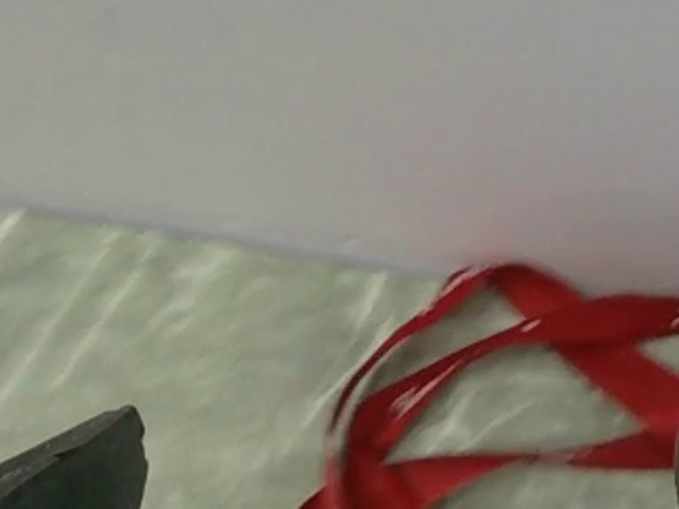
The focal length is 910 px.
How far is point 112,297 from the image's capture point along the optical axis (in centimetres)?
39.6

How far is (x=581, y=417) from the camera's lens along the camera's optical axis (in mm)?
357

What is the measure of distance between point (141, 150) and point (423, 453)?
157 mm

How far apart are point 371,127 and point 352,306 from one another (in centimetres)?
10.5

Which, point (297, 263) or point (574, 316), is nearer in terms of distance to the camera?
point (574, 316)

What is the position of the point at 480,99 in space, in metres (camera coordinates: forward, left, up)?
(0.272, -0.042, 0.046)

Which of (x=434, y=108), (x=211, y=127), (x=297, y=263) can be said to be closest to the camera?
(x=434, y=108)

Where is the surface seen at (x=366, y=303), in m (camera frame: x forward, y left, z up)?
(0.385, -0.012, -0.021)

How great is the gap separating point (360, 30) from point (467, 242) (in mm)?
128

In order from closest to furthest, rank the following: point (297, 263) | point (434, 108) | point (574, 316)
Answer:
point (434, 108), point (574, 316), point (297, 263)

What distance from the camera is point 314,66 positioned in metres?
0.277

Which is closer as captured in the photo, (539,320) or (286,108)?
(286,108)

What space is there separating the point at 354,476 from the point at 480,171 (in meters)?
0.125

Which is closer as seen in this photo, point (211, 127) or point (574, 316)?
point (211, 127)

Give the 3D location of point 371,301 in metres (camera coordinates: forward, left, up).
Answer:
(0.385, -0.014, -0.020)

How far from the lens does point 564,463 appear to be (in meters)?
0.347

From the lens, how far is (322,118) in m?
0.302

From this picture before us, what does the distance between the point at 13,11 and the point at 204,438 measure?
17.1 centimetres

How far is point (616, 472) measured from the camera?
347 mm

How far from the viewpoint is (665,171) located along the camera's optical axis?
0.283 m

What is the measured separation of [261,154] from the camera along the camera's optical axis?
1.093 feet

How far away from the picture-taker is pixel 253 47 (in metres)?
0.275

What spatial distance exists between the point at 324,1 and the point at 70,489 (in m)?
0.162
